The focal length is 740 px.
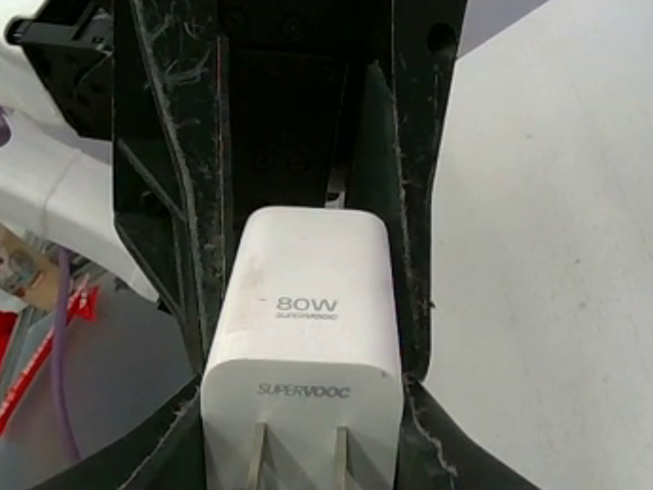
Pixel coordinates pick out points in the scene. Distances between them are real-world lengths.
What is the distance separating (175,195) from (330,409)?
0.255ft

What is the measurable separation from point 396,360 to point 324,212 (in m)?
0.049

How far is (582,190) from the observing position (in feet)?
1.630

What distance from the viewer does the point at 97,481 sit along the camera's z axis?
8.7 centimetres

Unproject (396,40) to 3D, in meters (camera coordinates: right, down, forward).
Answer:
(0.016, -0.047, 0.174)

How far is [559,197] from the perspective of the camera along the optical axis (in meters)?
0.505

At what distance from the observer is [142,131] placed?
193mm

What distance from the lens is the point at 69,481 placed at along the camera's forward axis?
88 millimetres

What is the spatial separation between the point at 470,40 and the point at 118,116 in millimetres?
610

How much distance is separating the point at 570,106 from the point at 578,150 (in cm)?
5.0

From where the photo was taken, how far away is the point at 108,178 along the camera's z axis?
0.471 meters

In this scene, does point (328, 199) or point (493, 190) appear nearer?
point (328, 199)

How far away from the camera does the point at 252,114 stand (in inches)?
7.97

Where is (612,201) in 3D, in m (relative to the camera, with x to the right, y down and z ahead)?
(0.182, -0.028, 0.473)

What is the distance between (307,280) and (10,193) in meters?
0.373

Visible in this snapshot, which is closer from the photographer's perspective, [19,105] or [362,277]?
[362,277]

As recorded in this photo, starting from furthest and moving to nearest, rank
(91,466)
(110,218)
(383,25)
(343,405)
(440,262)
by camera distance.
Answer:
1. (440,262)
2. (110,218)
3. (383,25)
4. (343,405)
5. (91,466)

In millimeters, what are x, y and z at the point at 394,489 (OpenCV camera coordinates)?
(11, 39, 116)

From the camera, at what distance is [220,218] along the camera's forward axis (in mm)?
153

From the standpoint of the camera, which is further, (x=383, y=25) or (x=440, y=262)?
(x=440, y=262)

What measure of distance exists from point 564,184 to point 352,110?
341 mm

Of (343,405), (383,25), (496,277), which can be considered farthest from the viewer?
(496,277)

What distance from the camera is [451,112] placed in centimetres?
65.1
